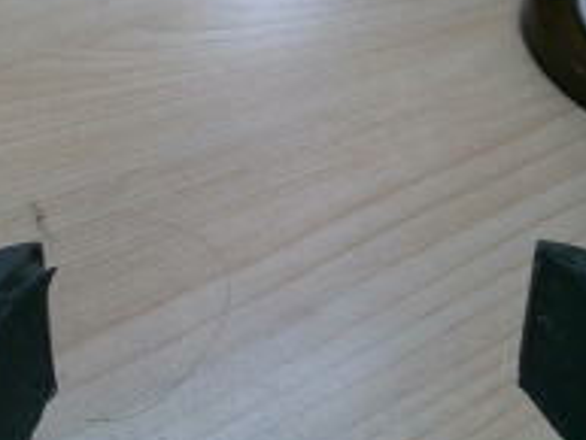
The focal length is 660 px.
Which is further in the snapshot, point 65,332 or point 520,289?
point 520,289

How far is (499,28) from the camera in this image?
0.264 metres

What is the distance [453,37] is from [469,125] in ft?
0.146

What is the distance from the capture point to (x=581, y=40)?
0.812 ft

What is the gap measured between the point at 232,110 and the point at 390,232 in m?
0.066

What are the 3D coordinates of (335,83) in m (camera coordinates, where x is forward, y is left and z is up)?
(0.234, -0.014, 0.047)

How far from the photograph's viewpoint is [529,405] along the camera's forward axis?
175 mm

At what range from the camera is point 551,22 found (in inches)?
9.91

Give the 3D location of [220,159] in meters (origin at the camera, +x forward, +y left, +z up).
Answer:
(0.208, 0.023, 0.019)

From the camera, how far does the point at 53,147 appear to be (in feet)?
0.659

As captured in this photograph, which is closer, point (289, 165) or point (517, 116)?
point (289, 165)

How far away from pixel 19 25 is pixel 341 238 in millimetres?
140

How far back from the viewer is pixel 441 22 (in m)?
0.262

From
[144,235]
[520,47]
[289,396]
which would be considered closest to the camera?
[289,396]

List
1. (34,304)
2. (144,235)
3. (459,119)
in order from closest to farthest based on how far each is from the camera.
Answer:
(34,304) → (144,235) → (459,119)

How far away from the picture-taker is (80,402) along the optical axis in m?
0.157

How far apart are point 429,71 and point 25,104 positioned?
0.462 feet

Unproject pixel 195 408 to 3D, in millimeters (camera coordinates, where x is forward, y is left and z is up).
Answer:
(161, 24, -47)

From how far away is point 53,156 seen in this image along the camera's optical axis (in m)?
0.199

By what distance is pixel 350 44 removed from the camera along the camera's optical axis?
24.7 cm

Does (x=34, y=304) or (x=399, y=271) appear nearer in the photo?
(x=34, y=304)

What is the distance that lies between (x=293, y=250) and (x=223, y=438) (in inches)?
2.31

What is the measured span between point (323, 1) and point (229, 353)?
151mm
